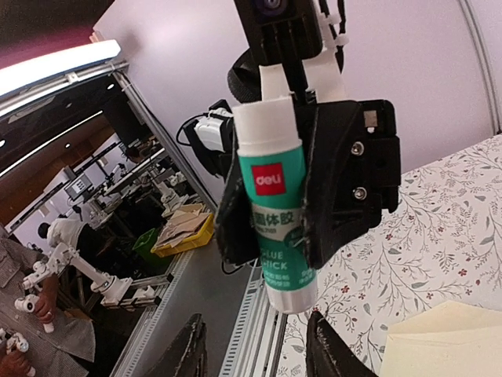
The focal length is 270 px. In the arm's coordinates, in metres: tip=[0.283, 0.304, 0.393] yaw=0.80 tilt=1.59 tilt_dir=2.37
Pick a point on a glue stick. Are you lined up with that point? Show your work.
Glue stick: at (271, 151)
Going straight down, the gripper lands: below the image
Offset right in the image ~ 0.036 m
Offset up in the image ~ 0.007 m
Image right, in the arm's axes = (cos(yaw), sin(yaw)) = (cos(0.80), sin(0.80)) = (0.697, 0.717)
Image up, in the arm's axes = (-sin(yaw), cos(yaw)) = (-0.717, 0.697)
Move = offset right * image right + offset up * image up = 0.036 * (0.697, 0.717) + 0.007 * (-0.717, 0.697) = (0.020, 0.031) m
Target = tip + move = (0.283, 0.304) + (0.020, 0.031) = (0.303, 0.335) m
Length of the move = sqrt(0.020**2 + 0.031**2) = 0.037 m
Lined up (within 0.02 m)? 0.037 >= 0.02, so no
